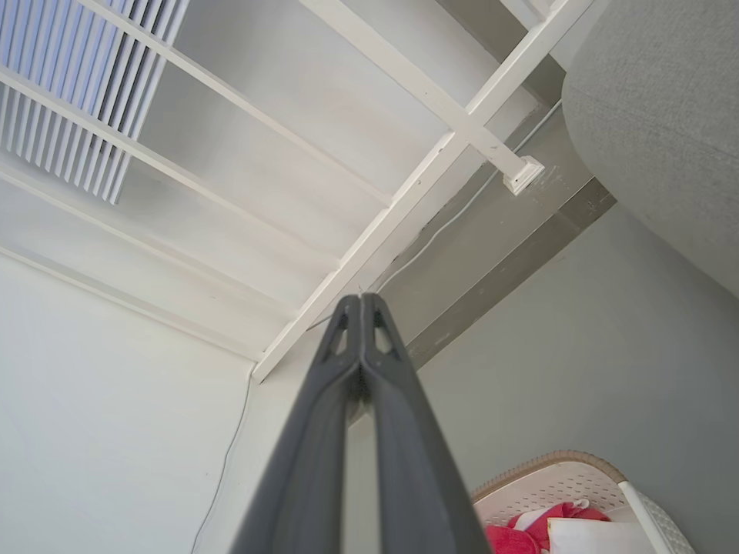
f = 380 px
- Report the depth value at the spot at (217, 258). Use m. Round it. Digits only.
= 1.05
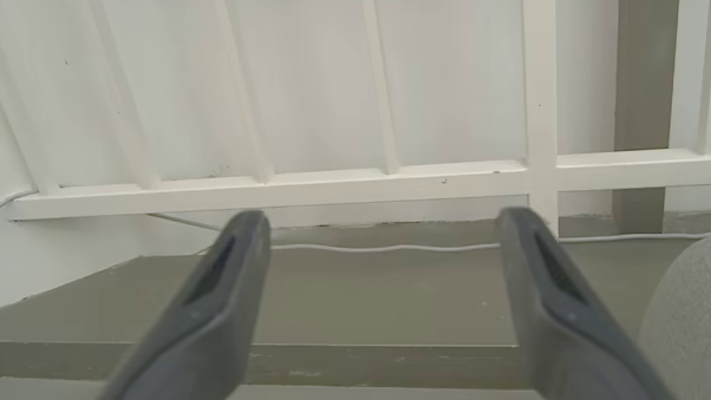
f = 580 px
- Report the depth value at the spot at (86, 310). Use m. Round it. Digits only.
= 0.97
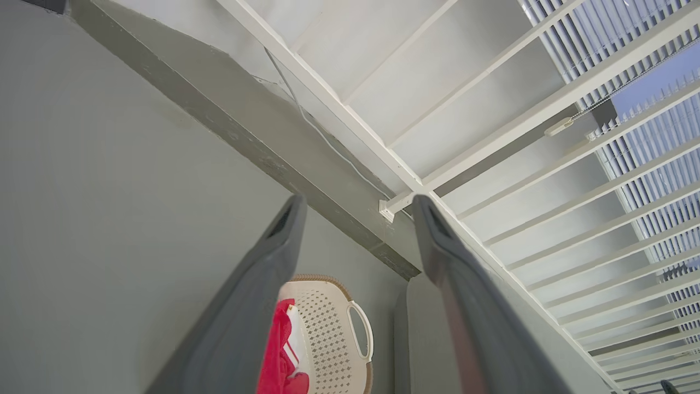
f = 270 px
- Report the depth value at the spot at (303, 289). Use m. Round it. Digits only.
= 0.51
